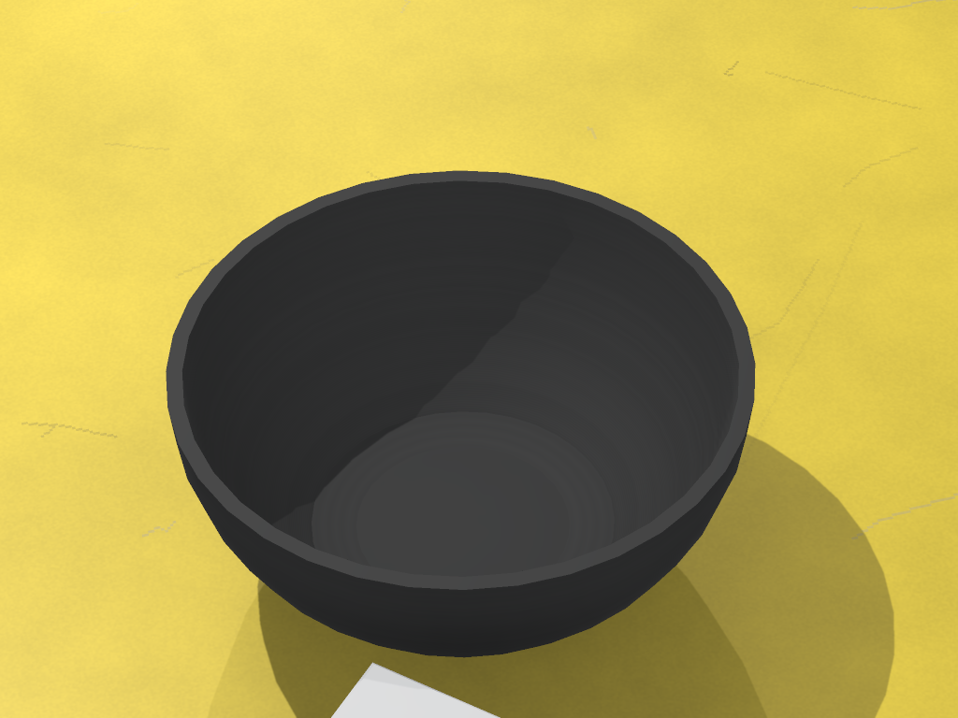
What distance is there between the bowl at pixel (460, 408) and pixel (457, 640)?
[1] 31.5 cm
[2] 13.0 cm
[3] 8.4 cm
[4] 20.3 cm
[3] 8.4 cm
What's the camera depth reading for the bowl at pixel (460, 408)?
[1] 66.0 cm
[2] 22.5 cm
[3] 32.2 cm
[4] 46.1 cm
[1] 66.0 cm
Guess how far pixel (28, 102) is from the lens.
[1] 41.2 cm
[2] 73.5 cm
[3] 23.0 cm
[2] 73.5 cm
